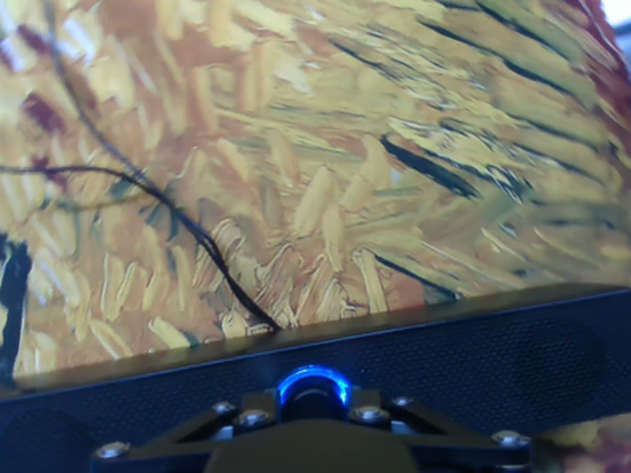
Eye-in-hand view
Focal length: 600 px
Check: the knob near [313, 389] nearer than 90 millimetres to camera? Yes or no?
no
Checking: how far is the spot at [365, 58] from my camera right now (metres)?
That's 0.331 metres.
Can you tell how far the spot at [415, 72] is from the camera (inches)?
Roughly 13.1 inches.
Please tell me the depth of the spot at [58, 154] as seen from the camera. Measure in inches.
About 12.4 inches from the camera.
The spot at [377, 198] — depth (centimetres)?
I'd say 32.9 centimetres.
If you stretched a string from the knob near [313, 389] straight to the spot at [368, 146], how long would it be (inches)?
It comes to 6.0 inches.
